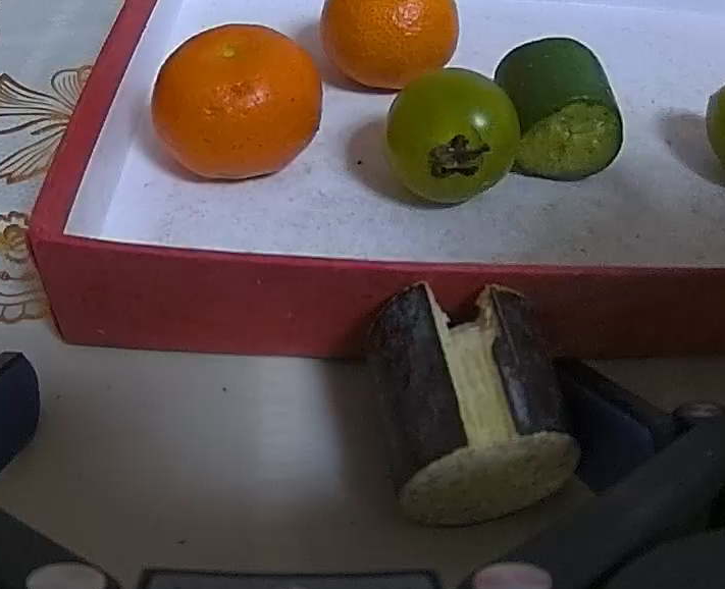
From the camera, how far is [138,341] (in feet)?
0.524

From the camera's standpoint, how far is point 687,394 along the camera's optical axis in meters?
0.161

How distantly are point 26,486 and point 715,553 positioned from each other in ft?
0.402

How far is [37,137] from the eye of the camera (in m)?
0.213

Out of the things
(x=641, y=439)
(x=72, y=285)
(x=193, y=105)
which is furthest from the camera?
(x=193, y=105)

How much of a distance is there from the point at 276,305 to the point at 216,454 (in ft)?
0.106

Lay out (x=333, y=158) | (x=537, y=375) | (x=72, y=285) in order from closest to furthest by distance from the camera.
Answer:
(x=537, y=375) < (x=72, y=285) < (x=333, y=158)

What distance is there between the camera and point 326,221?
194 millimetres

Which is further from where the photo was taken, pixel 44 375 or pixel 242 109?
pixel 242 109

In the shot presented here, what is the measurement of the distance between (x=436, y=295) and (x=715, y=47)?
0.694ft

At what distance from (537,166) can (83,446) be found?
0.138 meters

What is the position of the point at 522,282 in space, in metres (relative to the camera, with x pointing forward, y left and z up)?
(0.143, -0.031, 0.002)

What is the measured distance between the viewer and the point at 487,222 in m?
0.198

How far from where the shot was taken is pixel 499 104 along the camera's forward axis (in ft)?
0.602

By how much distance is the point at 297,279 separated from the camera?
0.470 ft

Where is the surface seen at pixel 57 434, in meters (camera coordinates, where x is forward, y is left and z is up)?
(0.146, 0.062, -0.030)

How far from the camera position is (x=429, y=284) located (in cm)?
14.3

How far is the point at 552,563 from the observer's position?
0.224 feet

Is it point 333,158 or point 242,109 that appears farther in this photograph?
point 333,158

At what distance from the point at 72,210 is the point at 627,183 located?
0.153 meters

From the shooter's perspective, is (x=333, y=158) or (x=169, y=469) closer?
(x=169, y=469)

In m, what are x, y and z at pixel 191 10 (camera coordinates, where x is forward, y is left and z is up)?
(0.270, 0.065, 0.107)

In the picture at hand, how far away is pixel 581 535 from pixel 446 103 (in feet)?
0.422
